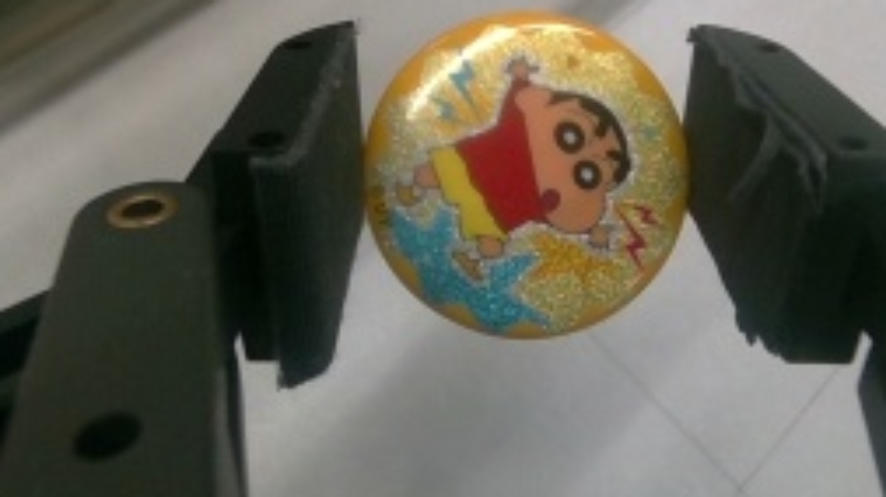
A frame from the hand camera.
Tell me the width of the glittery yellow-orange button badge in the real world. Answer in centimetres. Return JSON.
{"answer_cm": 3.9}

